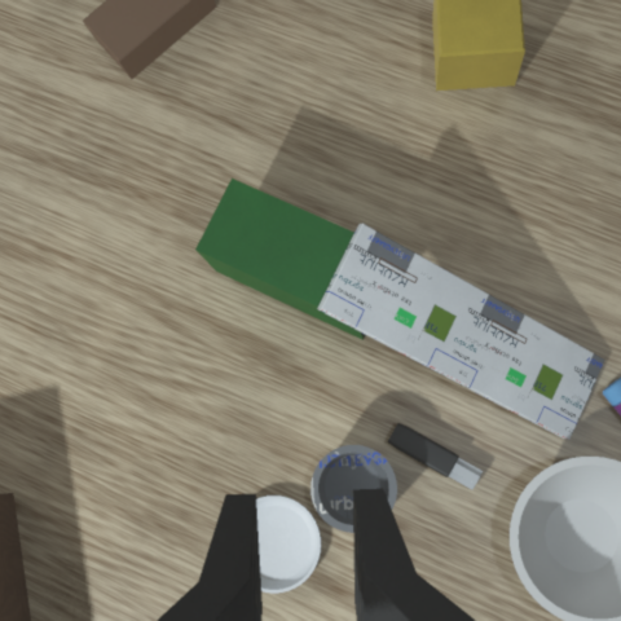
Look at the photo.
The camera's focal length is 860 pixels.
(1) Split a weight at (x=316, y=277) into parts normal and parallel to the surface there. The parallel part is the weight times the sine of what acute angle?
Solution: Roughly 0 degrees.
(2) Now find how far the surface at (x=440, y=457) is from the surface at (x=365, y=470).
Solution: Roughly 4 centimeters.
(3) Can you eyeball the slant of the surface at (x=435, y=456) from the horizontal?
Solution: Roughly 0 degrees.
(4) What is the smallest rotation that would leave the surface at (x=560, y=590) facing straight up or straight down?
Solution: Roughly 60 degrees.
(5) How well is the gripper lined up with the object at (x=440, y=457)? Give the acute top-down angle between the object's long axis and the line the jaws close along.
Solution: Roughly 32 degrees.
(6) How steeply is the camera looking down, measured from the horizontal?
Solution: Roughly 78 degrees.
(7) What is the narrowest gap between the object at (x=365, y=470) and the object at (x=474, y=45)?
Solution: Roughly 22 centimeters.
